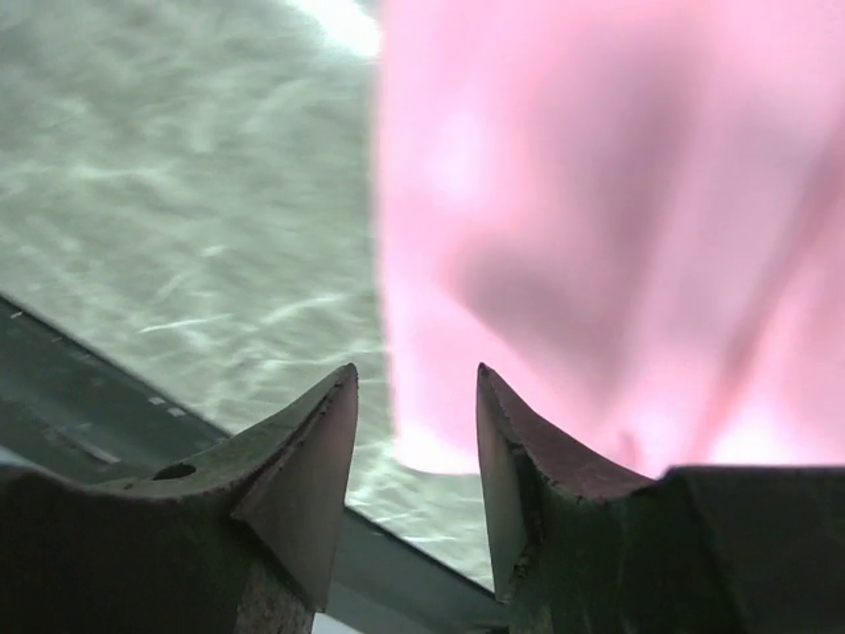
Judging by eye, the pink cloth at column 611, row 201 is 16.4cm from the camera.
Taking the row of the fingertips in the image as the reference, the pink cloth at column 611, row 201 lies above it.
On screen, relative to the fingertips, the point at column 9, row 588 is lower.
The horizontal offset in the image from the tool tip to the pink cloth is 6.2cm right.
